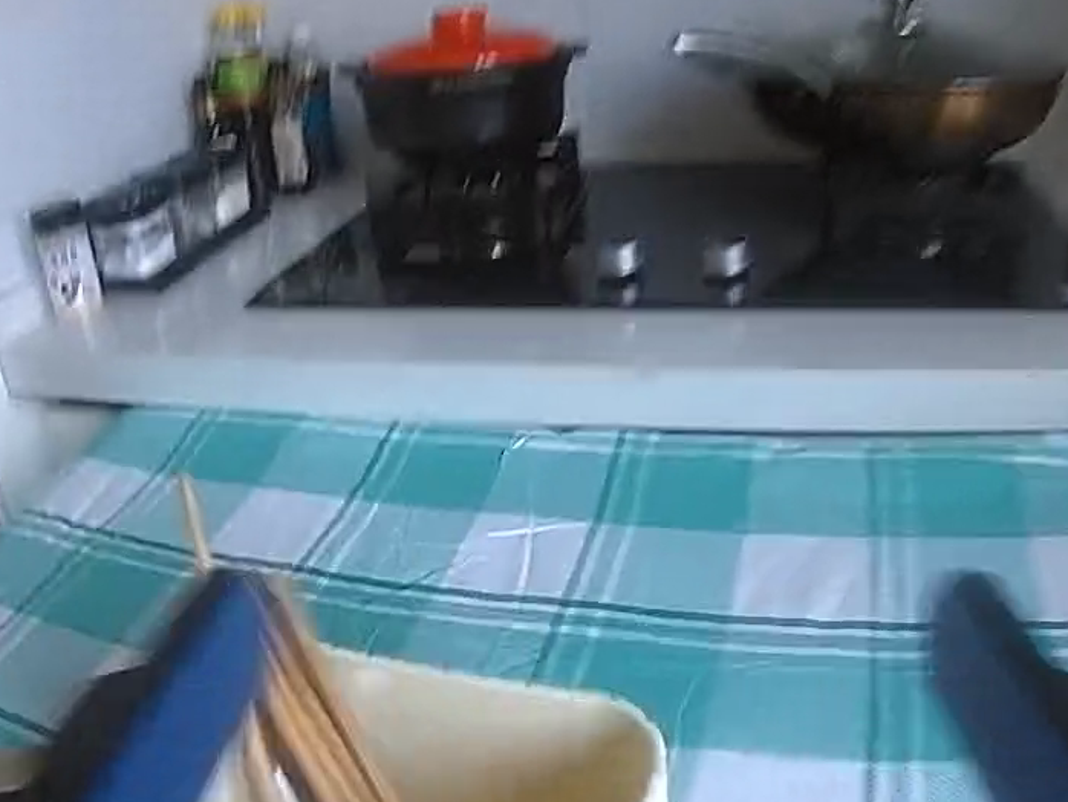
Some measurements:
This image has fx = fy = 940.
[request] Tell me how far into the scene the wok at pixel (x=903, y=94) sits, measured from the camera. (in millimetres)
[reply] About 717 mm.
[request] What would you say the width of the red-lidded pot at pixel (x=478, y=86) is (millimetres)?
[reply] About 204 mm.
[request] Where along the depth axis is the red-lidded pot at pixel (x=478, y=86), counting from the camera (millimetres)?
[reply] About 853 mm.
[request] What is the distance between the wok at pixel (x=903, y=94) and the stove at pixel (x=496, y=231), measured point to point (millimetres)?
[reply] About 401 mm.
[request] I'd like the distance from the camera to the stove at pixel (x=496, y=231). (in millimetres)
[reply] About 900 mm.
